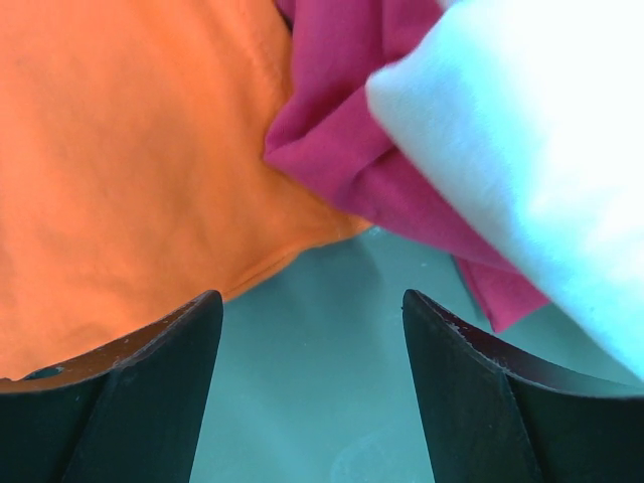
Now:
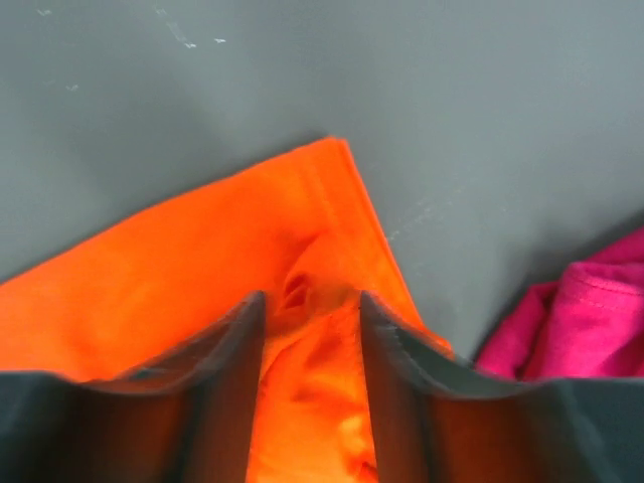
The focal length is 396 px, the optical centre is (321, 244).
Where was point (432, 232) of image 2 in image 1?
out of view
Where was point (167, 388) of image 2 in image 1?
on the gripper
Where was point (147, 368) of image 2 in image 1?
on the gripper
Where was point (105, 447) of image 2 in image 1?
on the gripper
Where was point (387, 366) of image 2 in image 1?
on the gripper
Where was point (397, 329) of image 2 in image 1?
on the gripper
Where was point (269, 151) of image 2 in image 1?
out of view
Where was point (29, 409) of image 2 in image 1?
on the gripper
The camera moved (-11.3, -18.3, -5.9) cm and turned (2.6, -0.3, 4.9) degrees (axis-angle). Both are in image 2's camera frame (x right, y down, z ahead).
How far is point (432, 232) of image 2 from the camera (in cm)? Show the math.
Same point in image 1: out of view, so can't triangulate
Depth ≈ 18.3 cm
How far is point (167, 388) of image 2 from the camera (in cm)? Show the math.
Same point in image 1: it moves with the camera, so can't triangulate
Depth ≈ 6.2 cm
